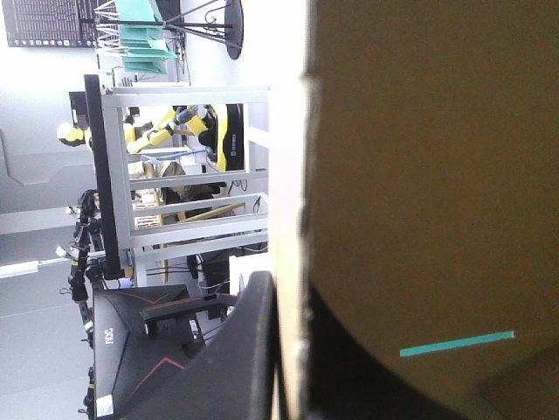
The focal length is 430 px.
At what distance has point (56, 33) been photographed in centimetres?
359.7

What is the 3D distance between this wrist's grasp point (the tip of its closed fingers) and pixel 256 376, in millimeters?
51

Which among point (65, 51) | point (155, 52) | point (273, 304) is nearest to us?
point (273, 304)

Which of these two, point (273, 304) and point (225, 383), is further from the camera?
point (273, 304)

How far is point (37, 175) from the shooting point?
3.893 metres

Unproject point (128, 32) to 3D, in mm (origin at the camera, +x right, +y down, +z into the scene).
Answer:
(-817, -864, 2419)

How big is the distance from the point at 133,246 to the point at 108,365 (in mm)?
760

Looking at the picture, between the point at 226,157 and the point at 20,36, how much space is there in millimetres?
2246

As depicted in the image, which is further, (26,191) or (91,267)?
(26,191)

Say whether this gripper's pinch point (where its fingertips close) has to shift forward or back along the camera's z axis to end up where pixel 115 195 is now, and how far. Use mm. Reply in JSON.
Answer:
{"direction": "forward", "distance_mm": 1307}

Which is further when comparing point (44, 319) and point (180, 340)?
point (44, 319)

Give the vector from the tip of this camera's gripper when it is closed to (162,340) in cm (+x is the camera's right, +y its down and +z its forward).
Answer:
(-56.2, 72.4, 203.3)

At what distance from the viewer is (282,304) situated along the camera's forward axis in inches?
4.11

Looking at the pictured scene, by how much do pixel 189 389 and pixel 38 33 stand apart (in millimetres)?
4192

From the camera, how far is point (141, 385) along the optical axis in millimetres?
1870

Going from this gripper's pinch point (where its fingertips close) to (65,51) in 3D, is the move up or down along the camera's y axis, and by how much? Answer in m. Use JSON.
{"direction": "up", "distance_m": 1.174}

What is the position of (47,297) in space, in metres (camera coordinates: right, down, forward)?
(-1.863, 0.894, 3.561)

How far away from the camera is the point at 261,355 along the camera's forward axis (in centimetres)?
7.7

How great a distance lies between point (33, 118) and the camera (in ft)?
12.223

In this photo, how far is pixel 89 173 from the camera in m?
3.999

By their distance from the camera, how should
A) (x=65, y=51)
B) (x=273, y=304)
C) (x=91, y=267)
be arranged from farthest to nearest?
(x=65, y=51) > (x=91, y=267) > (x=273, y=304)

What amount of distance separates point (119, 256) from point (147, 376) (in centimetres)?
74.3

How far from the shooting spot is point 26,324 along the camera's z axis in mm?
3322

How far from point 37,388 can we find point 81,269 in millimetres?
1686

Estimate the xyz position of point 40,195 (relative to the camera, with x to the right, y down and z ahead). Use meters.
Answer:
(-2.132, 0.065, 3.952)

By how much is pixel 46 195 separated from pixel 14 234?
43.3 centimetres

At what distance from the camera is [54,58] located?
3628mm
